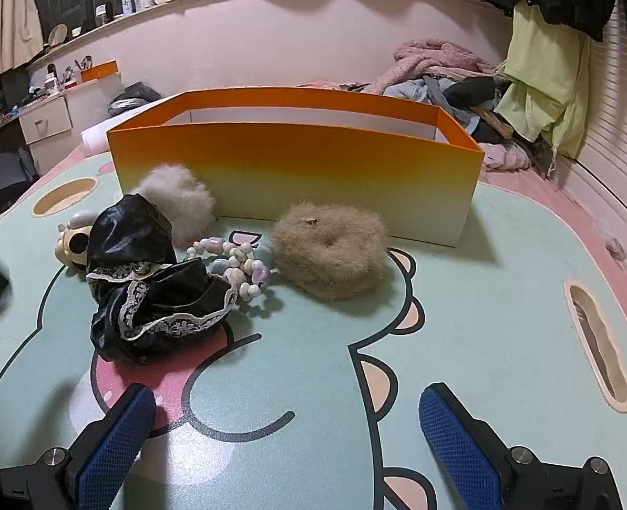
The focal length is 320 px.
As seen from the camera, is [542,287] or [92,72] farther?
[92,72]

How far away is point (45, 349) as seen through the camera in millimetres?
125

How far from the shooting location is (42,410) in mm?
98

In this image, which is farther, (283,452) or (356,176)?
(356,176)

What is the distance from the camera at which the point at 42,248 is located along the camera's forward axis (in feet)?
0.634

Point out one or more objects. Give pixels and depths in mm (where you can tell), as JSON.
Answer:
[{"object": "black satin lace-trimmed cloth", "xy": [151, 291]}, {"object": "orange box", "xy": [287, 175], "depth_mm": 195}, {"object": "cream hair clip", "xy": [74, 244], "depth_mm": 161}, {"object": "tan scrunchie", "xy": [329, 254], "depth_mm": 159}, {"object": "white fluffy scrunchie", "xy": [182, 196], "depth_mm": 187}, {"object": "bead bracelet", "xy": [235, 259]}]

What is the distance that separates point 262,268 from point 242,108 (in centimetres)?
19.6

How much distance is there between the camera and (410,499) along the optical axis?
0.090 m

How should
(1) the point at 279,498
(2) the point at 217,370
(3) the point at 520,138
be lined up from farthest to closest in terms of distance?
(3) the point at 520,138
(2) the point at 217,370
(1) the point at 279,498

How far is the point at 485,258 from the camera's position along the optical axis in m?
0.204

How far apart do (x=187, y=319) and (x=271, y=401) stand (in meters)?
0.050

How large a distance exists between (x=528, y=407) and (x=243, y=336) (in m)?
0.146

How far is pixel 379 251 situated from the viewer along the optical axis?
0.164 meters

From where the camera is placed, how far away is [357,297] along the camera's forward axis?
0.171 m

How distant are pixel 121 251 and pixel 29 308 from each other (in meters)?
0.100

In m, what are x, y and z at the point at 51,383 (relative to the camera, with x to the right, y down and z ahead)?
(-0.129, 0.059, 0.111)

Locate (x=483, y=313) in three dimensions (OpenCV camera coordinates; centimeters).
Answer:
(9.8, 3.0, 16.5)

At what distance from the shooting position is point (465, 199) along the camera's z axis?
0.188 metres
